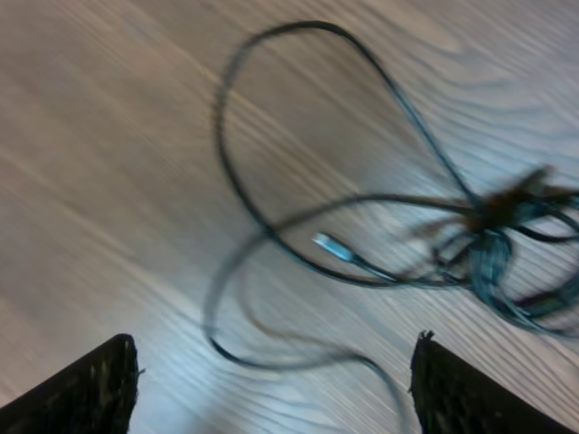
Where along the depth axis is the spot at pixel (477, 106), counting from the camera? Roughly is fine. Roughly 28 cm
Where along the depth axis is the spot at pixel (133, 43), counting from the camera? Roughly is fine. Roughly 32 cm
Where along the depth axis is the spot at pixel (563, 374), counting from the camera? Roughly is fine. Roughly 30 cm
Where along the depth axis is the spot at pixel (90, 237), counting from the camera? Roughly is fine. Roughly 34 cm
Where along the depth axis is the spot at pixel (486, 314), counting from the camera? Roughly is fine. Roughly 30 cm
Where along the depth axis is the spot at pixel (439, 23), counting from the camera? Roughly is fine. Roughly 28 cm
